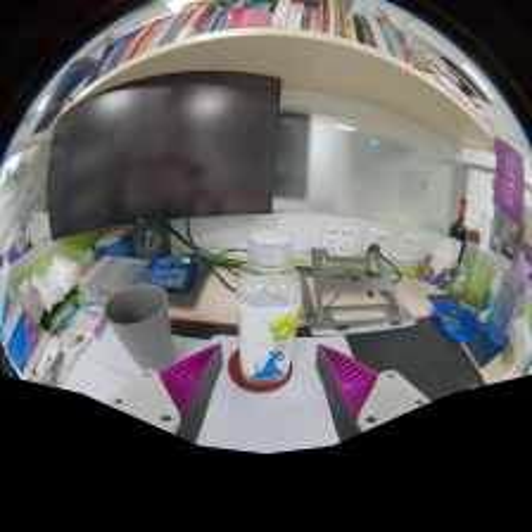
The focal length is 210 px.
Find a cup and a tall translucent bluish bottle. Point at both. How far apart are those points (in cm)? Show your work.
Cup: pixel (136, 314), depth ≈ 23.9 cm
Tall translucent bluish bottle: pixel (269, 286), depth ≈ 16.9 cm
Offset in the image plane ≈ 18.9 cm
Depth offset = 23.9 − 16.9 = 7.0 cm
Total distance = √(offset in the image plane² + depth offset²) = √(18.9² + 7.0²) = 20.2 cm
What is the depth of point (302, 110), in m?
0.39
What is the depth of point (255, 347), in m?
0.20
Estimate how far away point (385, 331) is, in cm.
32.1
